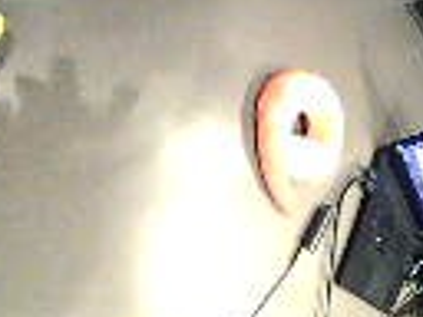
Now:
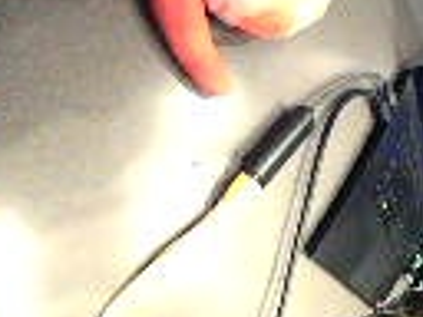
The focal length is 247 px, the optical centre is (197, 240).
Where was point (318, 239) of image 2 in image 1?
[341, 273]
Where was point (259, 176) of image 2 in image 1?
[311, 249]
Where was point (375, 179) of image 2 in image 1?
[369, 228]
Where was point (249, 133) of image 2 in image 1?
[302, 224]
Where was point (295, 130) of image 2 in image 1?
[325, 219]
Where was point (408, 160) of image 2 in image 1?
[389, 207]
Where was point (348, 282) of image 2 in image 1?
[365, 297]
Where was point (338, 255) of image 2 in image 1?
[356, 280]
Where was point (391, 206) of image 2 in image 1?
[384, 238]
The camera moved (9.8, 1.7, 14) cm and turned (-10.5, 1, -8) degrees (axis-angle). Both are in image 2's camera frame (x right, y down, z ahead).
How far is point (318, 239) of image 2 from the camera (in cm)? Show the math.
Same point in image 1: (341, 273)
Lens distortion: too large to triangulate
Estimated depth: about 21.7 cm
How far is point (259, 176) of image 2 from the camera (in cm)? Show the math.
Same point in image 1: (311, 249)
Lens distortion: too large to triangulate
Estimated depth: about 15.0 cm
